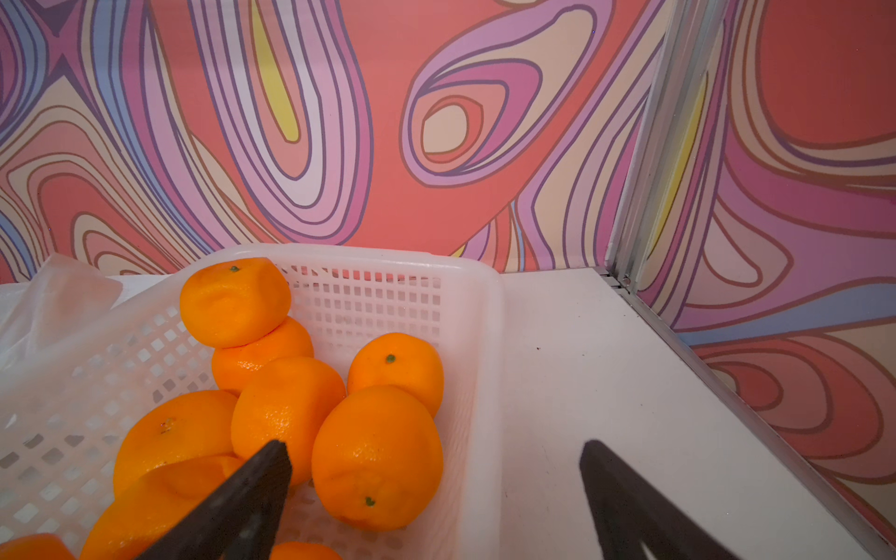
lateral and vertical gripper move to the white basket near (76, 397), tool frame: 0.196 meters to the left / 0.042 meters down.
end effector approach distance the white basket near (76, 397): 0.062 meters.
